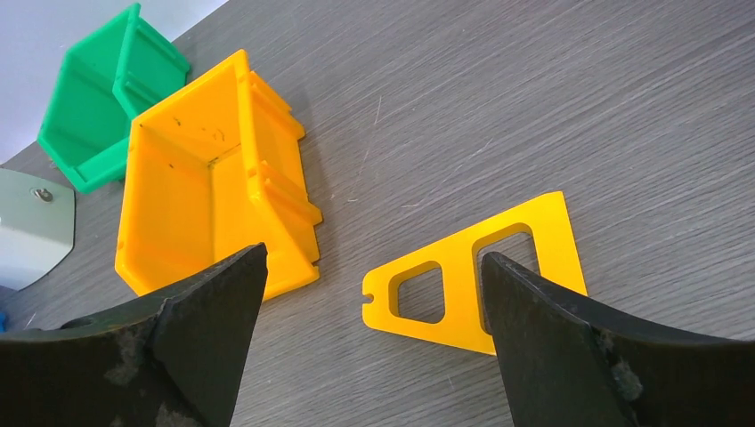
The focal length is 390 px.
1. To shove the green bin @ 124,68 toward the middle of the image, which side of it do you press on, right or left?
Left
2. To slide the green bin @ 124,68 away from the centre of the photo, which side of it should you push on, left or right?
Right
